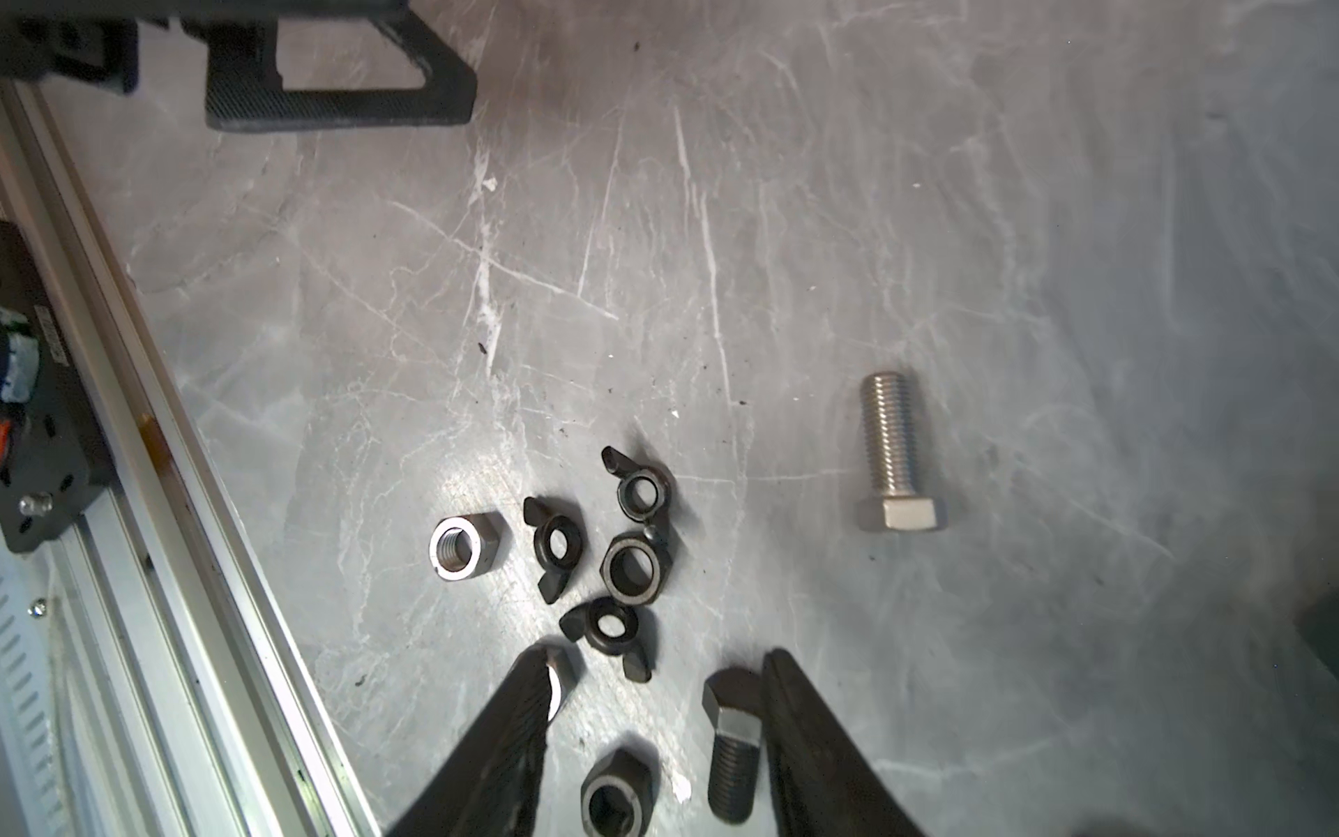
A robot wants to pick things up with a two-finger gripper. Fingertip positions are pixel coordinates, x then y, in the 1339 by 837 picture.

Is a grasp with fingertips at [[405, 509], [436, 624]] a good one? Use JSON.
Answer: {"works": false, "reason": "misses"}

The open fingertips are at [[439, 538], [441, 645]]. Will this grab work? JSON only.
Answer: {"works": false, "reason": "finger_hits_object"}

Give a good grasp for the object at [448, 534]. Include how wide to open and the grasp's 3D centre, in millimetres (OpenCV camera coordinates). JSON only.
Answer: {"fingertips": [[461, 488], [478, 605]], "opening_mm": 46, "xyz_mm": [-79, 55, 200]}

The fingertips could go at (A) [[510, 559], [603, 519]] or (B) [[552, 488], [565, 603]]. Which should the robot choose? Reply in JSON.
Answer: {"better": "A", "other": "slips"}

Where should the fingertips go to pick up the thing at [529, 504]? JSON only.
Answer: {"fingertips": [[512, 560], [606, 527]]}

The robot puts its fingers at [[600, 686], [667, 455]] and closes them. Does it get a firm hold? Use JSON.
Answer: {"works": true}

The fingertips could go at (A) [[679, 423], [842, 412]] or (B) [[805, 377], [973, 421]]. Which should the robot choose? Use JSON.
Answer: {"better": "B", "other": "misses"}

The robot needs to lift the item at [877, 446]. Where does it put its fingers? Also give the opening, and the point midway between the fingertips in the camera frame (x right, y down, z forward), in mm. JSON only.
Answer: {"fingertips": [[831, 453], [941, 451]], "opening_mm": 36, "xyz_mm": [81, 15, 164]}

